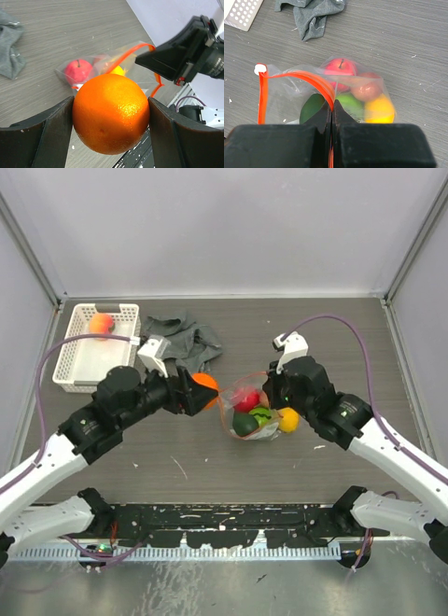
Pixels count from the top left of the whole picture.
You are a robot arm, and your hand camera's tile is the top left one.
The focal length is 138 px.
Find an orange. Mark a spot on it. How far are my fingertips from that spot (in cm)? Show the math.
Where the fingertips would meet: pixel (110, 100), depth ≈ 14.9 cm
Orange: pixel (112, 112), depth ≈ 10.3 cm
Ahead = object depth - fingertip depth = 10.3 - 14.9 = -4.6 cm
Right of the fingertips ≈ 0.2 cm
Down from the fingertips ≈ 0.4 cm
Total distance = √(ahead² + right² + down²) = √((-4.6)² + 0.2² + 0.4²) = 4.6 cm
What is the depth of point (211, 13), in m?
0.548
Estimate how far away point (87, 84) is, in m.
0.125
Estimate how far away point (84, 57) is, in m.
0.468
